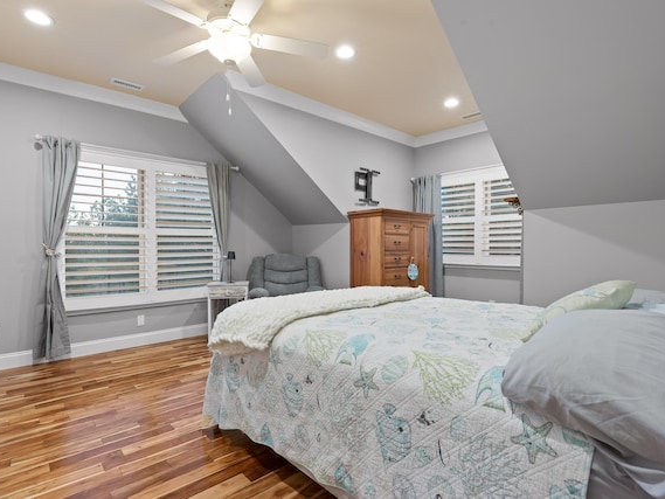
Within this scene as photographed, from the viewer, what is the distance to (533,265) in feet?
10.6

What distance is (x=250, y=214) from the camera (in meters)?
5.06

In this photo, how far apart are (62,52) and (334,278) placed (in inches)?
143

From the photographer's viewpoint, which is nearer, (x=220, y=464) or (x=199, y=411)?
(x=220, y=464)

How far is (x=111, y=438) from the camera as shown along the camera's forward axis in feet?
7.01

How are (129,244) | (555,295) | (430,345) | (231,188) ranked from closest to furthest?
(430,345), (555,295), (129,244), (231,188)

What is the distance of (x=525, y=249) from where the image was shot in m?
3.28

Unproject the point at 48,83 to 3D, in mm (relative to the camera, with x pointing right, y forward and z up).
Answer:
(-2724, 3517, 1589)

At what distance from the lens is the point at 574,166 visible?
106 inches

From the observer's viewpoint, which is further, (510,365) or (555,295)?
(555,295)

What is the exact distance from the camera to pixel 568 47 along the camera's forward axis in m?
2.08

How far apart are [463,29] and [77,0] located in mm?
2469

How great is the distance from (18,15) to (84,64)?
2.33ft

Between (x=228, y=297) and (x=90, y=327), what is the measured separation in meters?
1.41

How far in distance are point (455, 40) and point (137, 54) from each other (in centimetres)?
257

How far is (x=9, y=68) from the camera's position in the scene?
3.31 metres

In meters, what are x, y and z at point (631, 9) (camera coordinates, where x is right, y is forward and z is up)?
(1.41, 1.83, 1.13)

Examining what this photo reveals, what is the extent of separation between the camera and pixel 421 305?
235 centimetres

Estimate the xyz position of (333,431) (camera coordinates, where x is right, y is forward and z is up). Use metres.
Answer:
(0.00, 1.48, -0.72)

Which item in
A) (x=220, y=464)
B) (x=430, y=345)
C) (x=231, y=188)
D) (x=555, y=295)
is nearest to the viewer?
(x=430, y=345)

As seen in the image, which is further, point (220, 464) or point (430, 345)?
point (220, 464)

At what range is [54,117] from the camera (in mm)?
3587

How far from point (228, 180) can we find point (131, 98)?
4.45 ft
